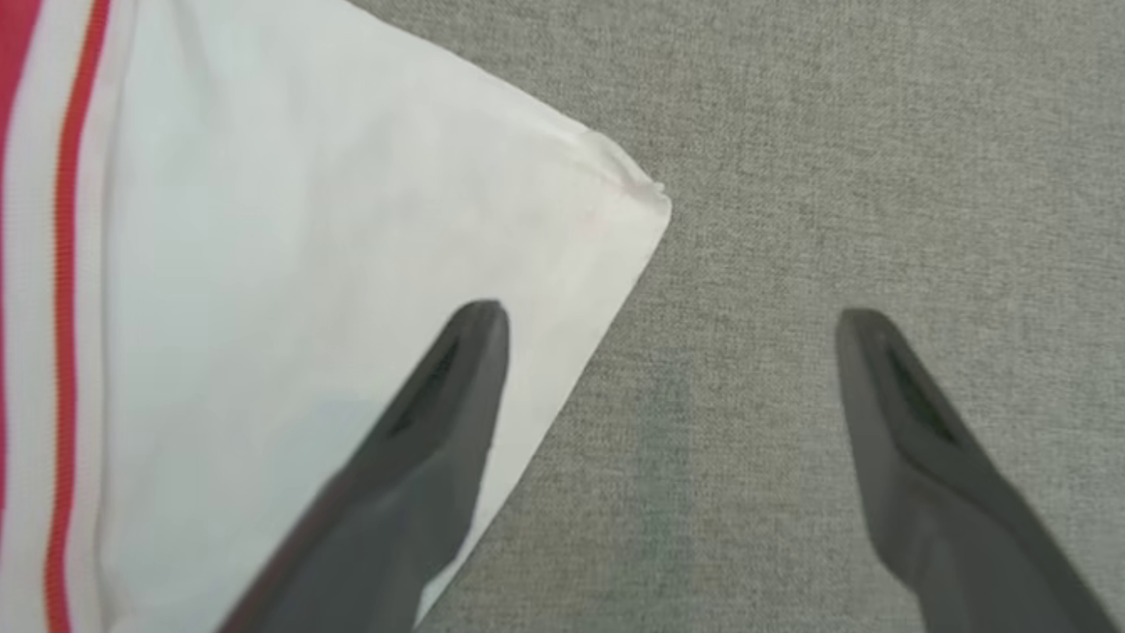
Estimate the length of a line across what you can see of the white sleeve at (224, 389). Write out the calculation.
True span: about 12.1 cm
Opposite edges: (104, 604), (421, 41)
Span in pixels = sqrt((421 - 104)^2 + (604 - 41)^2) = 646 px
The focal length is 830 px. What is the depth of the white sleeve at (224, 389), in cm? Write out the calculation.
Depth = focal length * true span / span in pixels = 830 * 12.1 / 646 = 15.5 cm
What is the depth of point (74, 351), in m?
0.146
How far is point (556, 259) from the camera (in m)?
0.173
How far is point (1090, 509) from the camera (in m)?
0.201
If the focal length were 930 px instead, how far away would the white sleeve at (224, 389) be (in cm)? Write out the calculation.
Depth = focal length * true span / span in pixels = 930 * 12.1 / 646 = 17.4 cm
